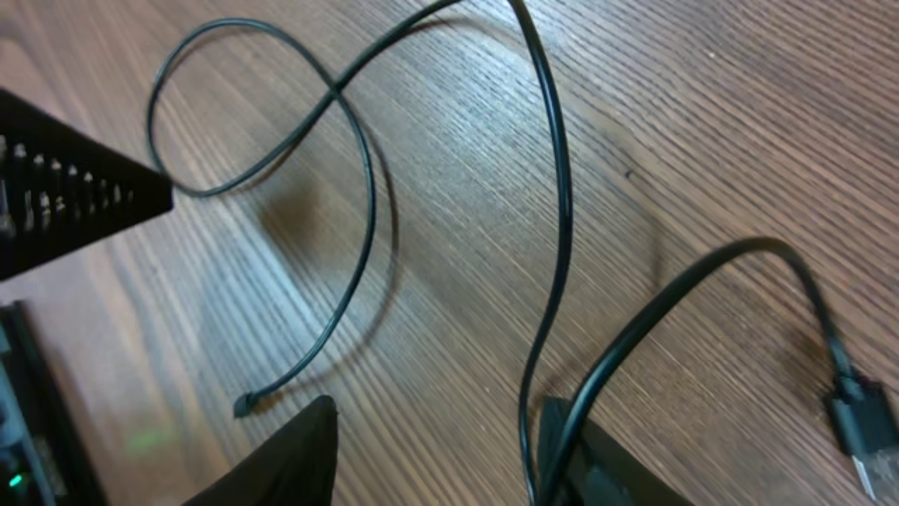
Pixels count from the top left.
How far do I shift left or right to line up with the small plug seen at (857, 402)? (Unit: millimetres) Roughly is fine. 114 millimeters to the right
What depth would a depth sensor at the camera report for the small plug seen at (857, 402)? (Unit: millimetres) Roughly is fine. 125 millimeters
